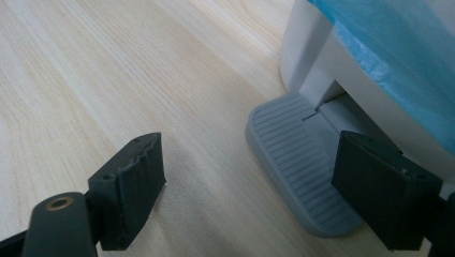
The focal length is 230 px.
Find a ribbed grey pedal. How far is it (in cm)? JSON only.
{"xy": [291, 135], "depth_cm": 11.6}
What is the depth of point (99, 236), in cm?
6.2
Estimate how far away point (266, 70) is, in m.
0.152
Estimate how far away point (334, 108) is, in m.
0.119
